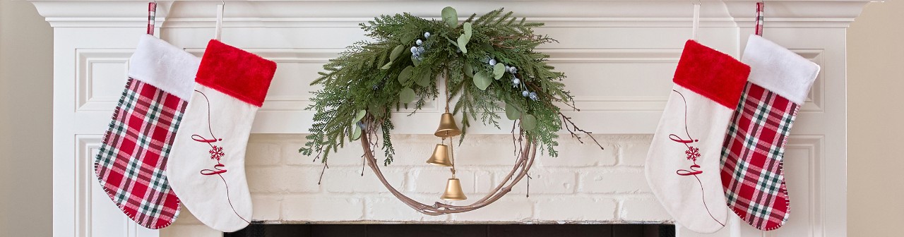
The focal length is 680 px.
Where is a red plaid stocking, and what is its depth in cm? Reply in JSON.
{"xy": [763, 133], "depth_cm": 169.5}
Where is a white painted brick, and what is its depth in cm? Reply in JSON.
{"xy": [575, 209], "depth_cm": 180.2}
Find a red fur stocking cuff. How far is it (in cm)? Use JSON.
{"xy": [236, 73], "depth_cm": 166.8}
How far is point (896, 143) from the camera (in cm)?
202.2
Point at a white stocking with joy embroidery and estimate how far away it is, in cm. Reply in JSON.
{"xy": [219, 136], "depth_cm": 168.0}
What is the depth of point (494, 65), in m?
1.589
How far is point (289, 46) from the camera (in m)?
1.744
